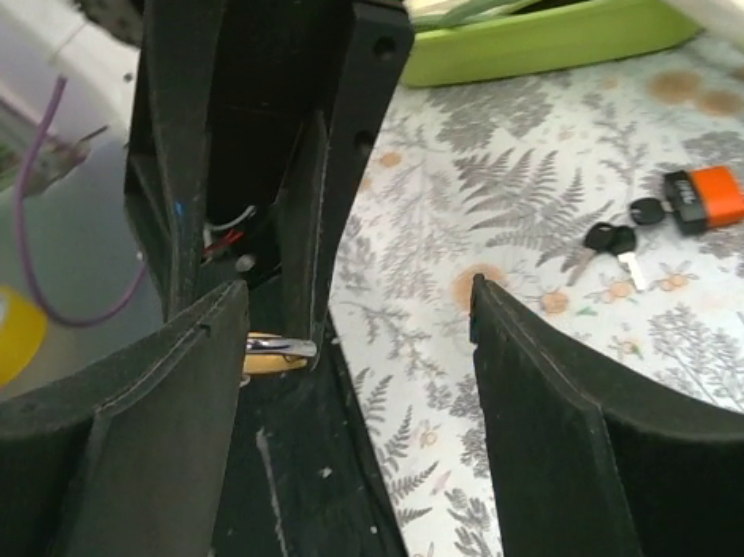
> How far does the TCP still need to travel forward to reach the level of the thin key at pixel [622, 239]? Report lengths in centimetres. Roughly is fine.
Close to 18 centimetres.
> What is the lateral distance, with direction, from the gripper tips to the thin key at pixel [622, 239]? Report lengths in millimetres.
Close to 182 millimetres to the right.
